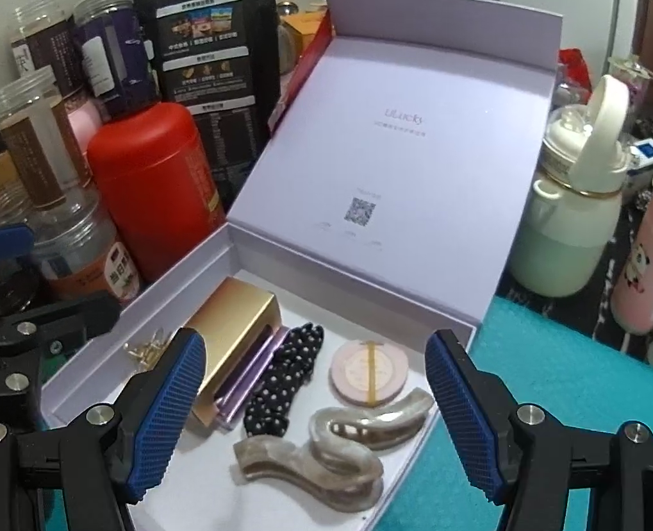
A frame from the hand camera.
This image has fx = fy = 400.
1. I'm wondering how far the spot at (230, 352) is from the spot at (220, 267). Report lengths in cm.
11.8 centimetres
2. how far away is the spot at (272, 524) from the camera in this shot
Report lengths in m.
0.212 metres
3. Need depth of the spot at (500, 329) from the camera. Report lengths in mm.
294 millimetres
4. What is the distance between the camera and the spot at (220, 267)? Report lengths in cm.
34.3 centimetres
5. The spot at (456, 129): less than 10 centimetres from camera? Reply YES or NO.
NO
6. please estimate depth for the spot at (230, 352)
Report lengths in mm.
244 millimetres
